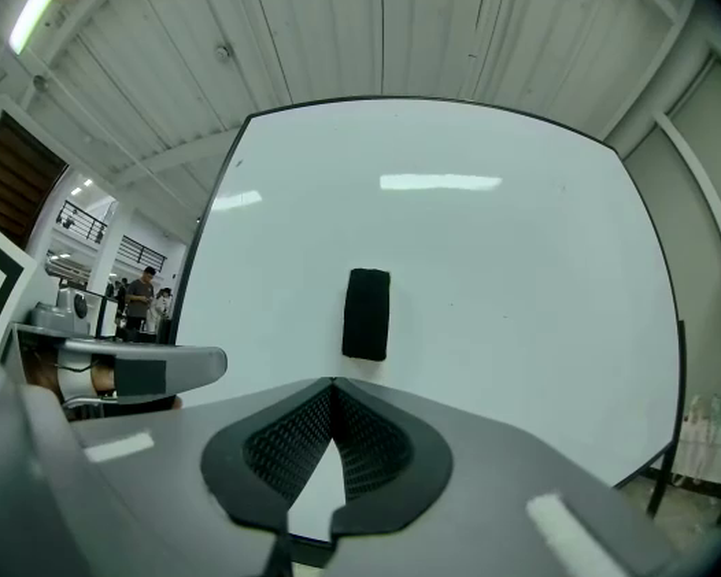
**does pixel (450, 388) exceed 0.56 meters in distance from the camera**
nope

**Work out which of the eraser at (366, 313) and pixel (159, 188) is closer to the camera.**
the eraser at (366, 313)

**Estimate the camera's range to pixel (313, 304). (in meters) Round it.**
0.28 meters

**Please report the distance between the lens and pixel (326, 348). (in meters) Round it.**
0.26 meters

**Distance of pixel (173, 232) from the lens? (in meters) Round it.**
2.40 meters

